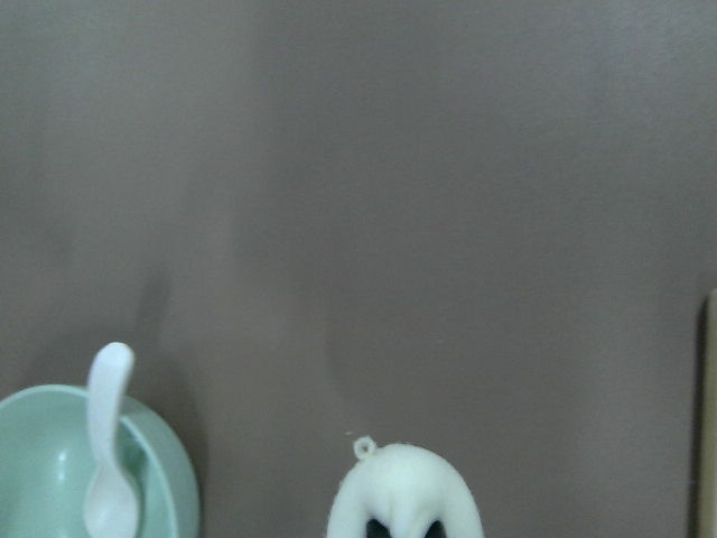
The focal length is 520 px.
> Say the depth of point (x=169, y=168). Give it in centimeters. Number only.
30.9
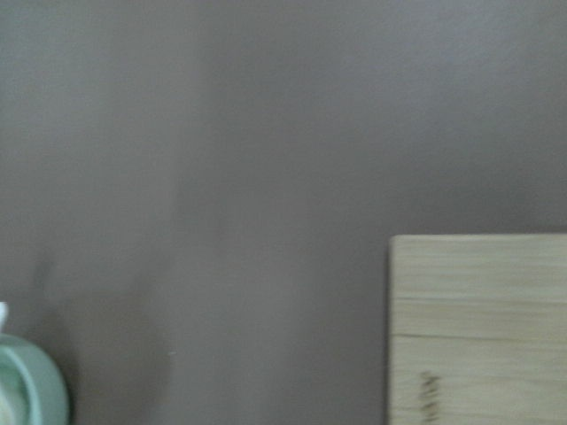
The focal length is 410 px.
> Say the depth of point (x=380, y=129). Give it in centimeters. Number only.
30.8
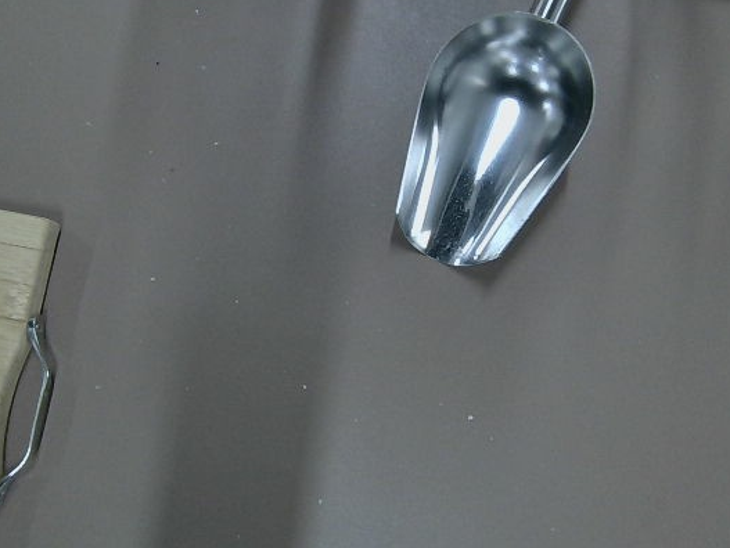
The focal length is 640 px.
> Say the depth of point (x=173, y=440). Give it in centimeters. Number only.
38.9
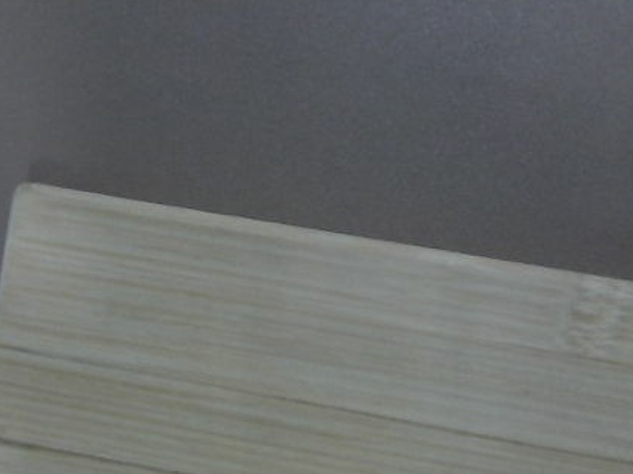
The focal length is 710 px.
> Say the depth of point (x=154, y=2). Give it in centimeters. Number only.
19.5
